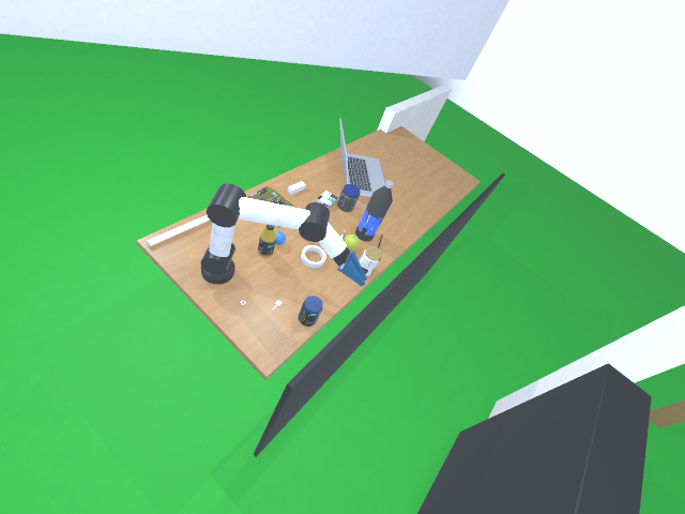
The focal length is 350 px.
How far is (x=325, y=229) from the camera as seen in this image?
3.690 feet

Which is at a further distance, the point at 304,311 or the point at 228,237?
the point at 304,311

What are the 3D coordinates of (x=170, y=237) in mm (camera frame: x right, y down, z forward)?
(-638, -74, 1319)

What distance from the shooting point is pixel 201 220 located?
1.394m

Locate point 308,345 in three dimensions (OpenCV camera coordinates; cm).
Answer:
(-20.9, 54.7, 220.0)

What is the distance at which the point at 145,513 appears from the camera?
1513mm

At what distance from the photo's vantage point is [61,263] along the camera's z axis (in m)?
2.073

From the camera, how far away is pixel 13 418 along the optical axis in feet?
5.192

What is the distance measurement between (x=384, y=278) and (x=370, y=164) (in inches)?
39.88

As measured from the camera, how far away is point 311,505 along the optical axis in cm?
169.7

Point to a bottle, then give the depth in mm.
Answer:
[375,212], 1479 mm

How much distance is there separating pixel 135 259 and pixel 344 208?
143.5 cm

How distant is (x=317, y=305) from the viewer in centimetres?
120.4

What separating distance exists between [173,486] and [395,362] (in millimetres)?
1352

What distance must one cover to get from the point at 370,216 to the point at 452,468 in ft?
4.545

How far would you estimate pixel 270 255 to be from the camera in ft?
4.590

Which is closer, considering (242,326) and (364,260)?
(242,326)

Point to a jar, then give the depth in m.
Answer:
(348, 197), 1.628 m

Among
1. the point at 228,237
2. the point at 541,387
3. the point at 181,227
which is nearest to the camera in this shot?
the point at 228,237
